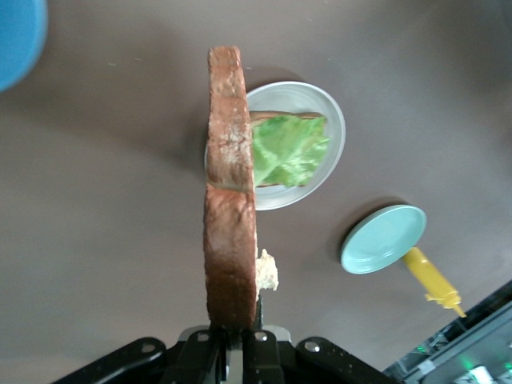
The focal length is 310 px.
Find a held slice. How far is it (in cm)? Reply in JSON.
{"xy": [230, 217], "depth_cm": 10.3}
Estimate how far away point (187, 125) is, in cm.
38.1
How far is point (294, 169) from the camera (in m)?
0.426
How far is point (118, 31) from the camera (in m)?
0.299
